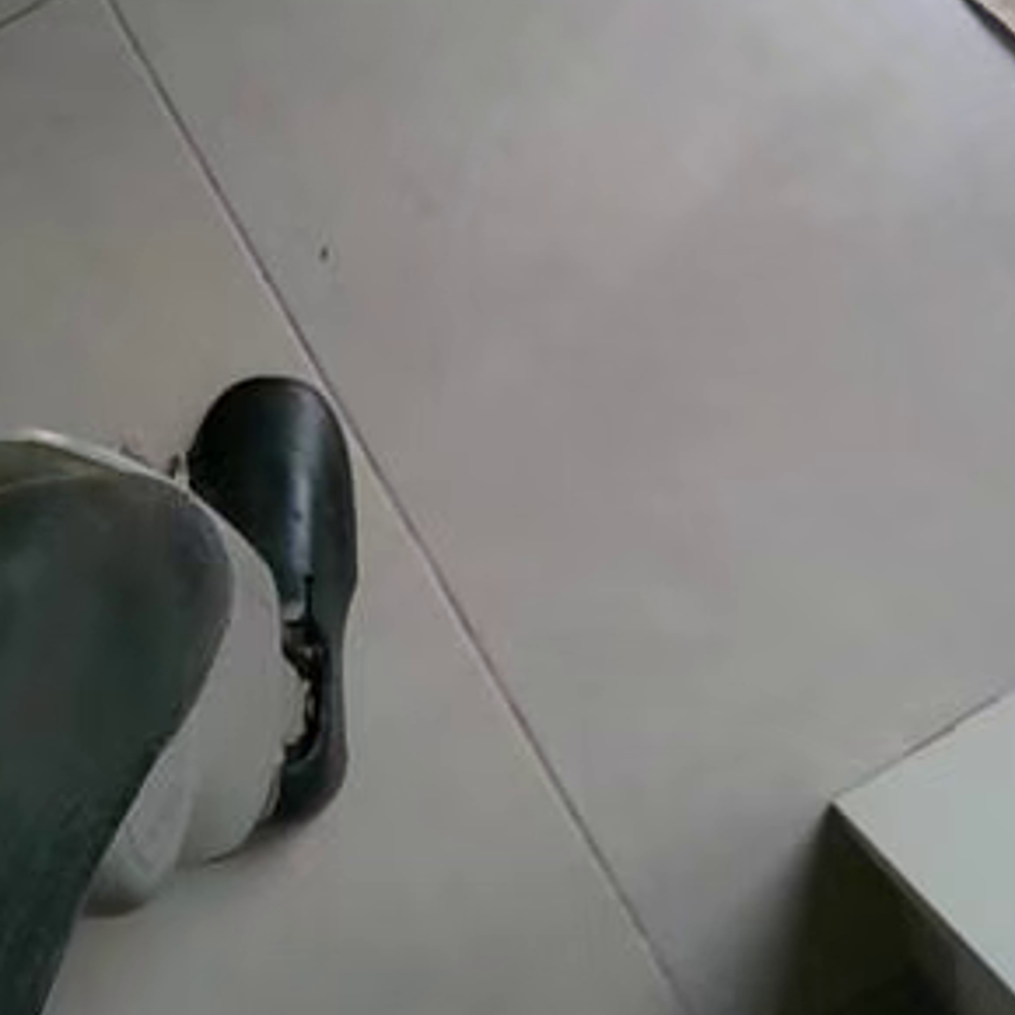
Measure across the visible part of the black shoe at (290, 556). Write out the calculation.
Actual size ~ 18.2 cm
Edges: (248, 380), (342, 771)
Apparent size = sqrt((342 - 248)**2 + (771 - 380)**2) = 402 px
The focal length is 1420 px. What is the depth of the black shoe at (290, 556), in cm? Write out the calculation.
Distance from the camera = focal length * actual size / apparent size = 1420 * 18.2 / 402 = 64.3 cm
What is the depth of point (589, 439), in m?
0.66
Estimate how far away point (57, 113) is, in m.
0.66
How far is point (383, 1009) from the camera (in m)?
0.66
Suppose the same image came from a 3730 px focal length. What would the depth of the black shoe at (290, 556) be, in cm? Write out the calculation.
Distance from the camera = focal length * actual size / apparent size = 3730 * 18.2 / 402 = 168.9 cm
